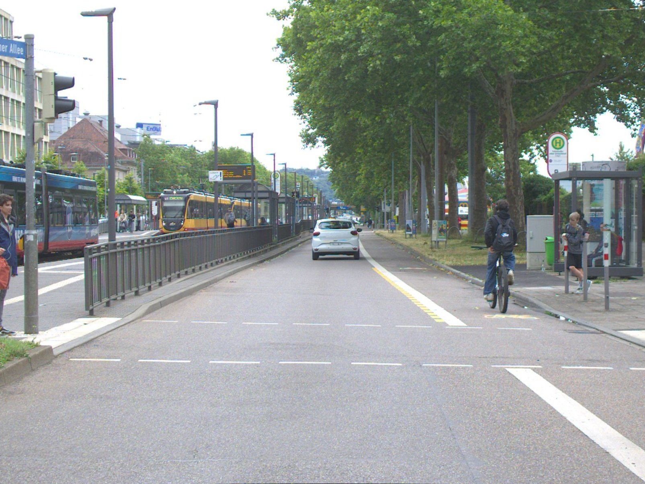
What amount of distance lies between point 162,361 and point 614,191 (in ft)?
75.1

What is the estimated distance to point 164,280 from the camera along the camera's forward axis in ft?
82.4

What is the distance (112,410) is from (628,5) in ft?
118

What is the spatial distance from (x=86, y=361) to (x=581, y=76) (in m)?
49.9

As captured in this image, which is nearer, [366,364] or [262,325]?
[366,364]

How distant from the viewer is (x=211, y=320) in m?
19.2

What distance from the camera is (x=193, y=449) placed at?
8958mm

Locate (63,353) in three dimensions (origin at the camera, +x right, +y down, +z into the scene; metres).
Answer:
(-2.55, 1.09, 13.58)

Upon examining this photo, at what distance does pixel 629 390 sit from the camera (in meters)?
12.1

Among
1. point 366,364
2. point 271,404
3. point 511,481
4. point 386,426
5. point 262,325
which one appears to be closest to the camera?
point 511,481

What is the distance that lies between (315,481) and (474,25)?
3478cm

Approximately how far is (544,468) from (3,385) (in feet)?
16.3

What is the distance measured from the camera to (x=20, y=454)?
863cm

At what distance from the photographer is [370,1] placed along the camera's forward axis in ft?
169

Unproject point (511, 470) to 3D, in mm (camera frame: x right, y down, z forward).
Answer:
(1138, 1366, 8311)

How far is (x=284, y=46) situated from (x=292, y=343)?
132 ft

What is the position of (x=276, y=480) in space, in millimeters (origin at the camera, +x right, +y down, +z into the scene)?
(-265, 1382, 8050)

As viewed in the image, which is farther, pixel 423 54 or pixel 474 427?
pixel 423 54

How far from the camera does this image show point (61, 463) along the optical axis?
8390mm

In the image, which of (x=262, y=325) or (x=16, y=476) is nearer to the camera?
(x=16, y=476)

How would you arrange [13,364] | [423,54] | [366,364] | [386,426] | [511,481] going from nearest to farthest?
[511,481], [386,426], [13,364], [366,364], [423,54]

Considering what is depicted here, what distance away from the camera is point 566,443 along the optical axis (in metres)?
9.27

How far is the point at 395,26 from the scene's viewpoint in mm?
42737
